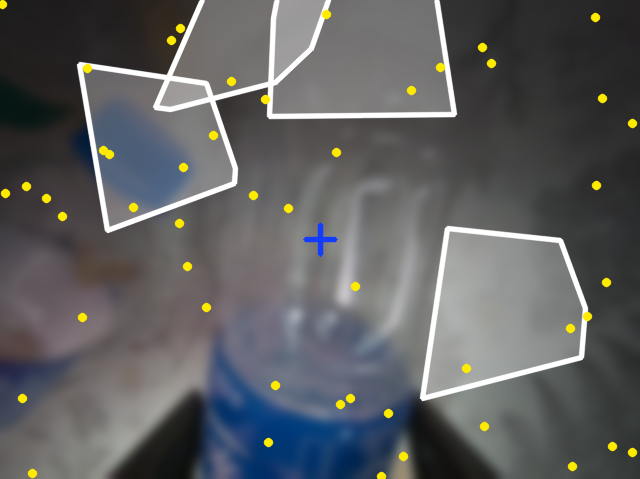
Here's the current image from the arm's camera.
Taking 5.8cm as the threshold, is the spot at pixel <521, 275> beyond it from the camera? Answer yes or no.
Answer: Yes
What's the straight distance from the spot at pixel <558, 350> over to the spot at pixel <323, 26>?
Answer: Best guess: 16.1cm.
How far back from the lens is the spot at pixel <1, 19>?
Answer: I'd say 5.6cm.
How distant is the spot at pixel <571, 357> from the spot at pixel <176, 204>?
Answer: The distance is about 18.5cm.
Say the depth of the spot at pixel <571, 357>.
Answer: 12.3cm, roughly.
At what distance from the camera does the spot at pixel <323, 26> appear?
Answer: I'd estimate 10.5cm.
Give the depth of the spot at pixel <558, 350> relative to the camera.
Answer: The spot at pixel <558, 350> sits about 12.2cm away.
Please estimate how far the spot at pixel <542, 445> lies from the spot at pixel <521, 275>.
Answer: About 8.1cm apart.
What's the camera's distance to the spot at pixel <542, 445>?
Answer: The spot at pixel <542, 445> sits about 12.9cm away.
